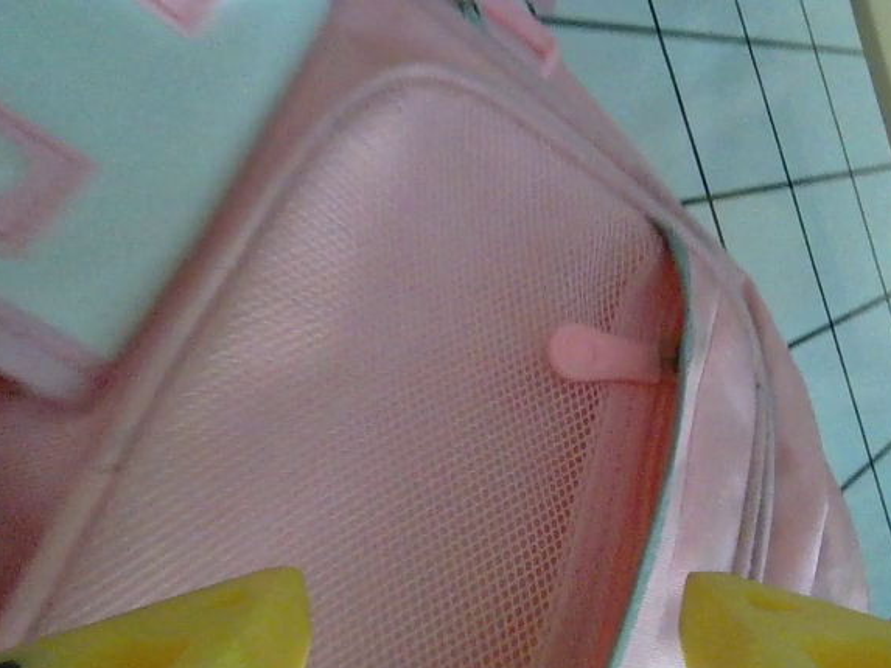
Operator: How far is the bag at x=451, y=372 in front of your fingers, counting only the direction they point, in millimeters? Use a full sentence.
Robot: The approach depth from the fingertips to the bag at x=451, y=372 is about 56 millimeters.
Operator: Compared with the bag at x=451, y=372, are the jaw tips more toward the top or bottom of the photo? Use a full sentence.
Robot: The jaw tips are nearer the bottom of the photo than the bag at x=451, y=372.
